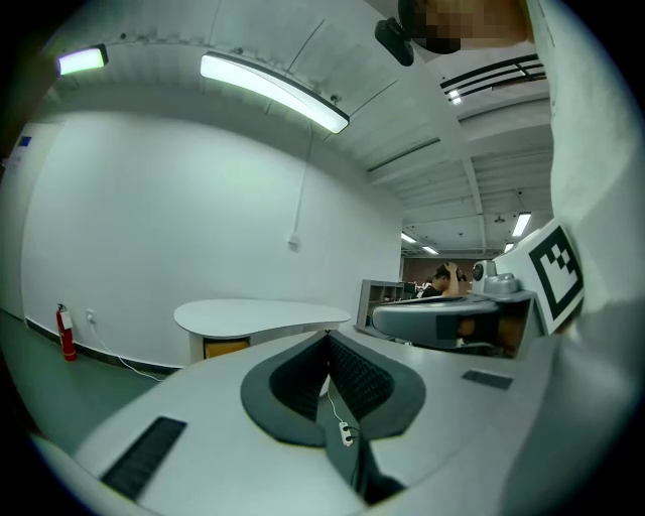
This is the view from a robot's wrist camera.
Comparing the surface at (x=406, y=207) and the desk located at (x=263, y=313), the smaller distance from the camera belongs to the desk located at (x=263, y=313).
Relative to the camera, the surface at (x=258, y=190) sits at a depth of 3.9 ft.
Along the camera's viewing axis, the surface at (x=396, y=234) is 7.8 ft out.
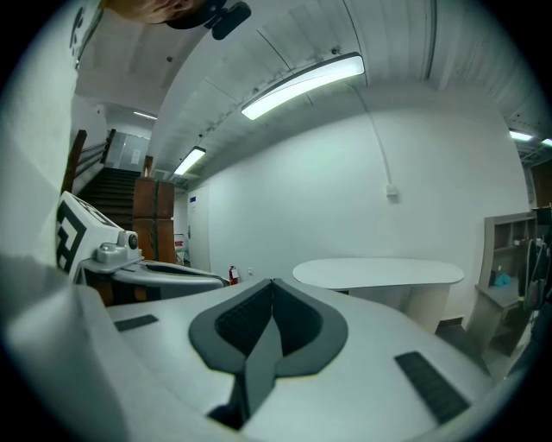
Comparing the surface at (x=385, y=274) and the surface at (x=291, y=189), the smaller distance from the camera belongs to the surface at (x=385, y=274).
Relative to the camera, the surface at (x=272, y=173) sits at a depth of 5.4 ft.
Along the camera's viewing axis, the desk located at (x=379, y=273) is 2.2 ft out.
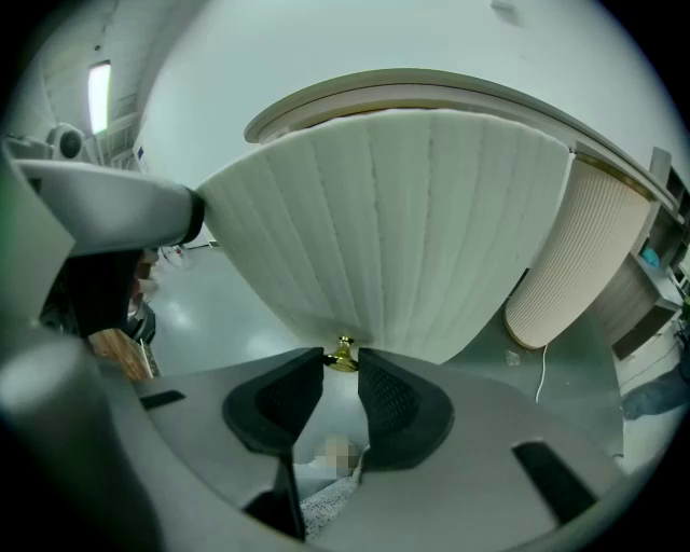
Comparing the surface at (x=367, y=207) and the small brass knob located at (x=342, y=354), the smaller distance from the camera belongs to the surface at (x=367, y=207).
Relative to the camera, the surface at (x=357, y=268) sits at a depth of 0.3 ft.
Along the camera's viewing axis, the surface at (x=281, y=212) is 0.2 ft out.
